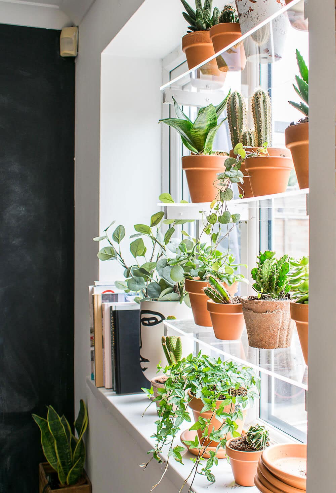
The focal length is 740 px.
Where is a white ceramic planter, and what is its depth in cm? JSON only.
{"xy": [157, 332], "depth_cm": 166.0}
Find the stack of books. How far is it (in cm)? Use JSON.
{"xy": [115, 339], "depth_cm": 178.1}
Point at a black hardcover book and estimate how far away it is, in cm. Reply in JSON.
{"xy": [127, 350], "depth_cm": 177.2}
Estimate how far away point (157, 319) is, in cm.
164.7
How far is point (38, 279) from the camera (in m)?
2.184
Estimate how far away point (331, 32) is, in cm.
104.9
